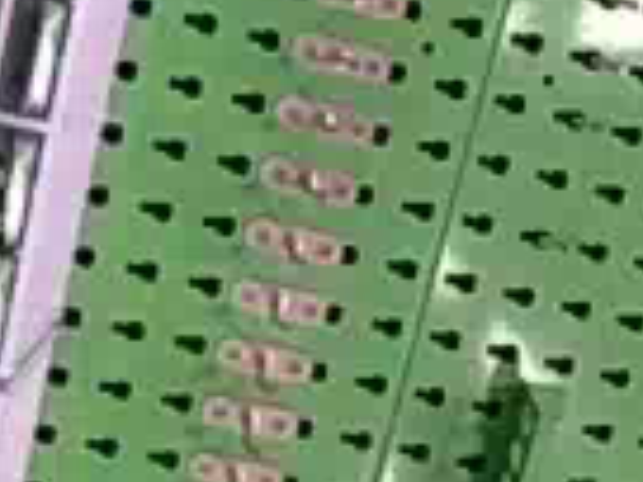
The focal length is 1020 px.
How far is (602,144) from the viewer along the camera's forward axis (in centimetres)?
80.8

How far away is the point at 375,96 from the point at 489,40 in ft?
0.328

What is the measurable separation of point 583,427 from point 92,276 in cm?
42.6

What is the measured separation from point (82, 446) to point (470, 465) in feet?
1.052

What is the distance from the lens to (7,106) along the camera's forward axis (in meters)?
0.646

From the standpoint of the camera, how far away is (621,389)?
851 mm

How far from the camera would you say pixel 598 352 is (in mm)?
844

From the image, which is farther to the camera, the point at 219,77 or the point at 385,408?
the point at 385,408

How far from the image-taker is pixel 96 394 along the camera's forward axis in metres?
0.841

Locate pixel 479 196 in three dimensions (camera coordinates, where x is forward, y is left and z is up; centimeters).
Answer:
(81.5, -12.9, 3.7)

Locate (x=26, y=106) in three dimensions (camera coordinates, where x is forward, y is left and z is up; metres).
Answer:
(0.643, 0.180, 0.084)

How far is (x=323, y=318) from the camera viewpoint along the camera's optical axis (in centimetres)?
83.2

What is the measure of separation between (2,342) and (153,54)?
0.819 feet

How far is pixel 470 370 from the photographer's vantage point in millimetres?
845

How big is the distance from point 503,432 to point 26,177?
43.0cm

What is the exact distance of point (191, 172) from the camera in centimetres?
80.7

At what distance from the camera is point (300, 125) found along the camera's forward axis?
801 mm

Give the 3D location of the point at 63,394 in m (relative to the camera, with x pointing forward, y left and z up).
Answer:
(0.841, 0.203, -0.122)

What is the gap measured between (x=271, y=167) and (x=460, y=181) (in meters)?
0.151
